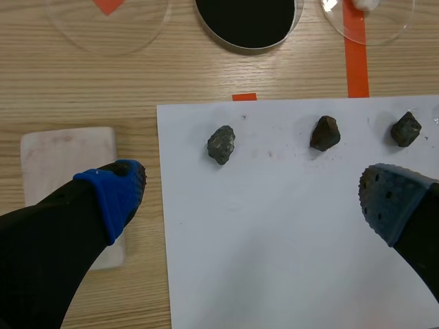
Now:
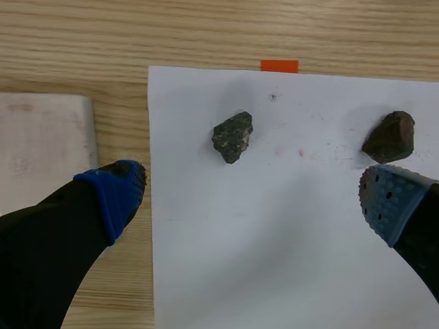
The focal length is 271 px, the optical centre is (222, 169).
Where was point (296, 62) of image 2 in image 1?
[254, 93]
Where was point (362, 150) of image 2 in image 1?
[310, 146]
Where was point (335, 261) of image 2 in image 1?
[316, 239]
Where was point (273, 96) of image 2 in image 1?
[244, 116]
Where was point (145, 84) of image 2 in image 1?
[154, 117]
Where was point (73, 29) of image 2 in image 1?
[101, 86]
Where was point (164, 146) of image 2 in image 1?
[171, 161]
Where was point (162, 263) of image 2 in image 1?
[176, 268]
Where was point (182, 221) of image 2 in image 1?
[189, 223]
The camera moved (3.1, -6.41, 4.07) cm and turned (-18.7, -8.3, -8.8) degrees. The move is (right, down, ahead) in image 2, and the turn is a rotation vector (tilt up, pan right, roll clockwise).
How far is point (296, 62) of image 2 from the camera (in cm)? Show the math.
Same point in image 1: (254, 93)
Lens distortion: small
With the camera's turn undone = (254, 93) rotated by (18.7, 8.3, 8.8) degrees = (325, -10)
Disparity in y = -10 - 62 = -72 px
Pixels from centre = -10 - 169 = -179 px
Depth = (focal length * move down - pixels from centre * move ahead) / disparity = (271 * (-6.41) - (-179) * 4.07) / (-72) = (-1737.11 - (-728.53)) / (-72) = -1008.58 / (-72) = 14.0 cm
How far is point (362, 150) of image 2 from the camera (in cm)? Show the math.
Same point in image 1: (310, 146)
Lens distortion: small
With the camera's turn undone = (310, 146) rotated by (18.7, 8.3, 8.8) degrees = (376, 66)
Disparity in y = 66 - 150 = -84 px
Pixels from centre = 66 - 169 = -103 px
Depth = (focal length * move down - pixels from centre * move ahead) / disparity = (271 * (-6.41) - (-103) * 4.07) / (-84) = (-1737.11 - (-419.21)) / (-84) = -1317.9 / (-84) = 15.7 cm
